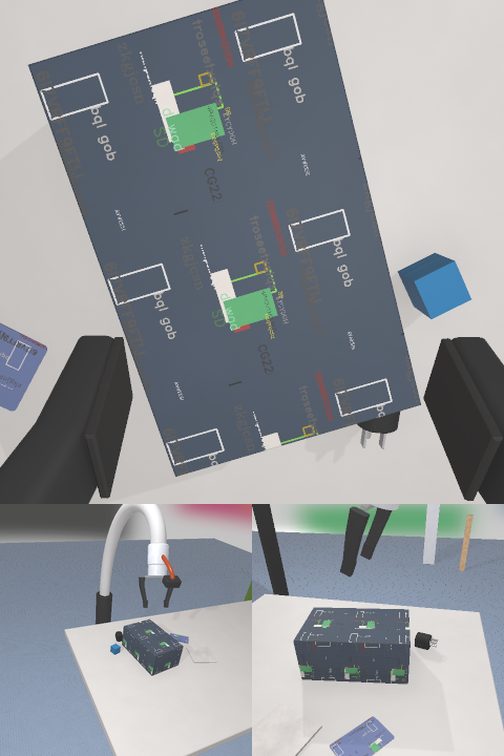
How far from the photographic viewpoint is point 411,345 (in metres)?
0.343

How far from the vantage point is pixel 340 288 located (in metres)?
0.233

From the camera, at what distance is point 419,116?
31.4 cm

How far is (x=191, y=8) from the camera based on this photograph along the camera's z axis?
0.292 metres

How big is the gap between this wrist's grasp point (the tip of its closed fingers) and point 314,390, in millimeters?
138

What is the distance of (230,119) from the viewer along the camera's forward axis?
0.705ft

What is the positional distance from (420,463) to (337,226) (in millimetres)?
229

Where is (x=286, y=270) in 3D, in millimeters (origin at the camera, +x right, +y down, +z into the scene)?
(17, 9, 229)

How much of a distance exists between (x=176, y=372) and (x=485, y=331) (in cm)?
22.8

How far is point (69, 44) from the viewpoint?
29.0cm

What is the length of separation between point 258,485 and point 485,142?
11.17 inches

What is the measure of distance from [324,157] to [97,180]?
0.337 ft

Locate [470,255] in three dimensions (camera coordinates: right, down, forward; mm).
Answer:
(147, 2, 334)

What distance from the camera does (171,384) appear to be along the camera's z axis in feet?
0.772

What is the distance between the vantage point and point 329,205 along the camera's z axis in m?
0.225

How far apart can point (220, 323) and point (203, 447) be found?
0.213 ft

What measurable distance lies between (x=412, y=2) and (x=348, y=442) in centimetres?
29.6

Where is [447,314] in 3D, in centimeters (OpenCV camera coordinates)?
(13.4, 4.3, 34.0)

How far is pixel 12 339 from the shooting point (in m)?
0.320
